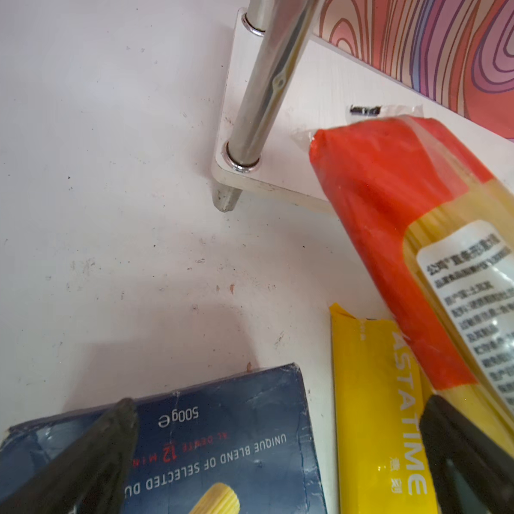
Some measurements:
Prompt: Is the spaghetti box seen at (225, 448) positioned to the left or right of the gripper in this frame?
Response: left

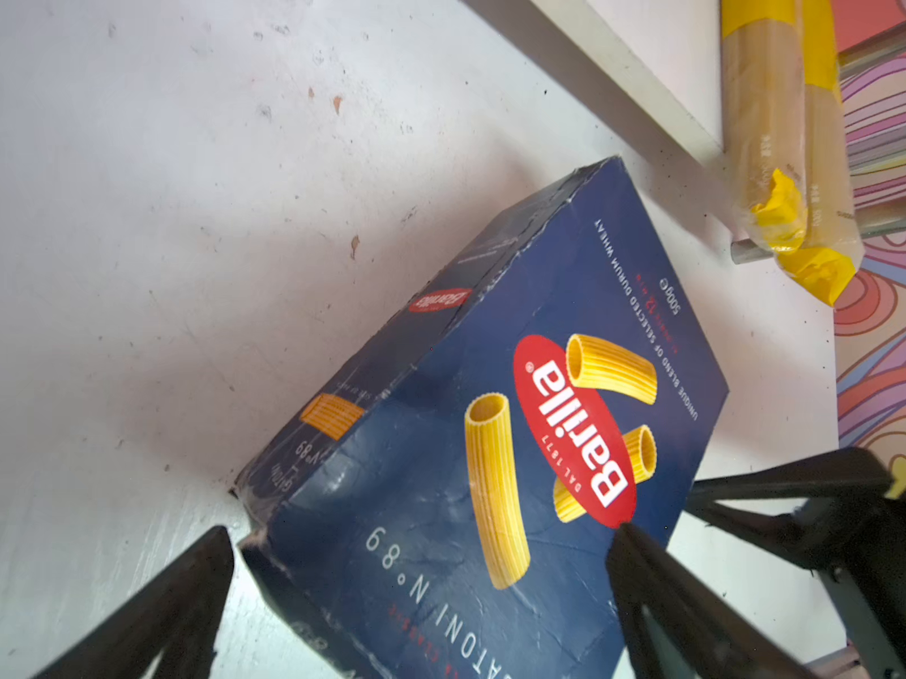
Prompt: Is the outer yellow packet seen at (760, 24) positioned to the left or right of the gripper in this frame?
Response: right

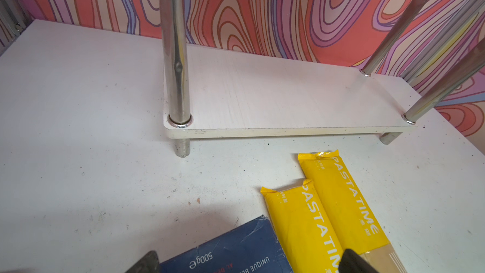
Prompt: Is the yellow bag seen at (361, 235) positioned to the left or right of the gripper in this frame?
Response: right

